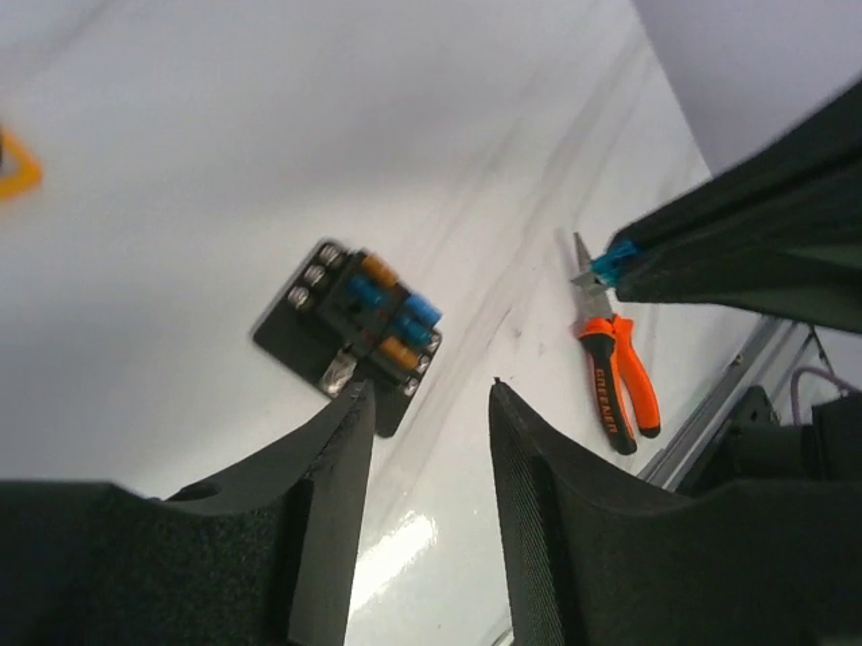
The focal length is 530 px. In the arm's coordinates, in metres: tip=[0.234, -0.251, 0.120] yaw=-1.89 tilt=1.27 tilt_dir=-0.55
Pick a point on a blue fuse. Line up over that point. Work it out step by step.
Blue fuse: pixel (426, 312)
Going straight down, the gripper lands at: (265, 428)
Offset right in the picture: about 0.066 m
Offset up in the picture: about 0.061 m
Picture right, in the arm's axes = (cos(yaw), sin(yaw)) = (cos(-1.89), sin(-1.89)) = (-0.314, -0.949)
Picture up, in the arm's axes = (-sin(yaw), cos(yaw)) = (0.949, -0.314)
Move = offset right * picture right + offset up * picture up = 0.066 * (-0.314, -0.949) + 0.061 * (0.949, -0.314) = (0.037, -0.082) m
Goal = tip + move = (0.234, -0.251) + (0.037, -0.082) = (0.271, -0.333) m
Length of the move = sqrt(0.037^2 + (-0.082)^2) = 0.090 m
Already lined up (within 0.02 m)? 0.090 >= 0.02, so no
